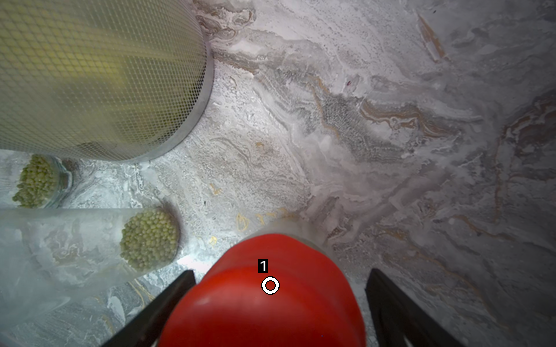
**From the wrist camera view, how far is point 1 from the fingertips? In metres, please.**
About 0.046 metres

